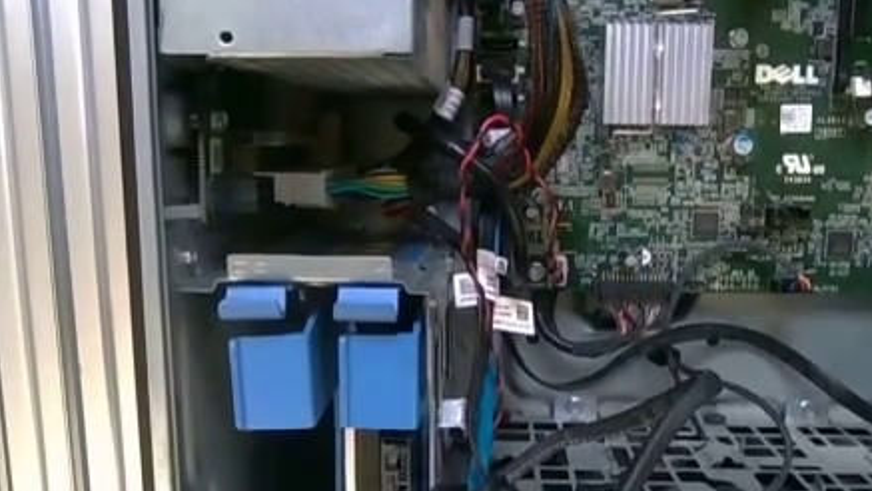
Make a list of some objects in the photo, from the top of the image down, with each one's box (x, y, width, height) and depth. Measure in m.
- silver metal heatsink: [603, 14, 111, 116]; 0.322 m
- multicolored wire bundle: [327, 168, 82, 34]; 0.279 m
- black cable: [405, 202, 58, 53]; 0.293 m
- black cable: [465, 305, 26, 172]; 0.282 m

